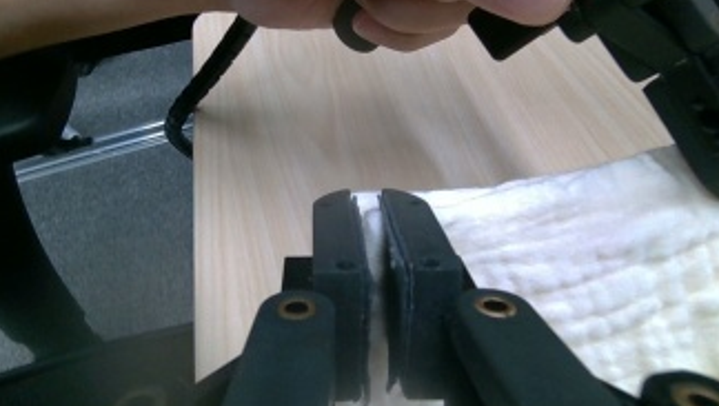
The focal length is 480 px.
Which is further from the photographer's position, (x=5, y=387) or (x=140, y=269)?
(x=140, y=269)

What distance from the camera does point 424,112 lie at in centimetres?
25.9

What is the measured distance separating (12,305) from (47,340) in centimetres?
5.5

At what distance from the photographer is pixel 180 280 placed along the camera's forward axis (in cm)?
96.5

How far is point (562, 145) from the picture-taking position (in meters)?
0.236

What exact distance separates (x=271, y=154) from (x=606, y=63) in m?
0.185

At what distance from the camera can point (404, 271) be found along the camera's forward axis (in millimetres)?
78

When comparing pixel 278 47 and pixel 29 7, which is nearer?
pixel 29 7

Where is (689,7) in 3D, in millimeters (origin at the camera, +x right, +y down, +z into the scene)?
(77, -46, 119)

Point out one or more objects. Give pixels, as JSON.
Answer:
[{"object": "towel", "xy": [631, 269]}]

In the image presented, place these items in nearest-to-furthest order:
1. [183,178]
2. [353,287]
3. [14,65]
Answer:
[353,287] < [14,65] < [183,178]

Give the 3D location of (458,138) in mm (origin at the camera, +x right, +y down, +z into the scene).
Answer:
(49, -32, 245)

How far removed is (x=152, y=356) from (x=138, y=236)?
0.782m

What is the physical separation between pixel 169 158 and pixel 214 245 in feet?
3.459

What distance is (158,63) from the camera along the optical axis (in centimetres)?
143.7

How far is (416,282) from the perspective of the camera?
76 mm

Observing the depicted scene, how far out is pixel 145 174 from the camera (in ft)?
3.805

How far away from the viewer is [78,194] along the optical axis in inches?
44.95
